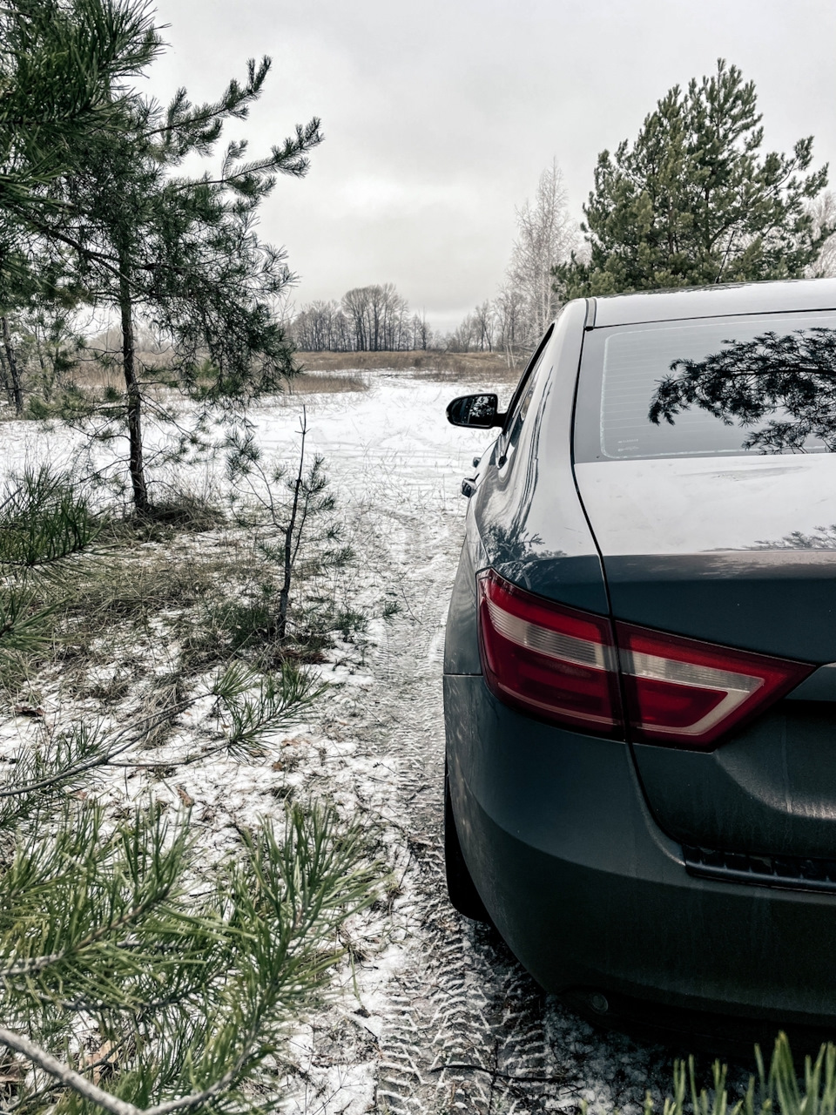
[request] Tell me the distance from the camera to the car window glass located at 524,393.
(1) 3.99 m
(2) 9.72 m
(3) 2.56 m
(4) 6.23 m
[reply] 3
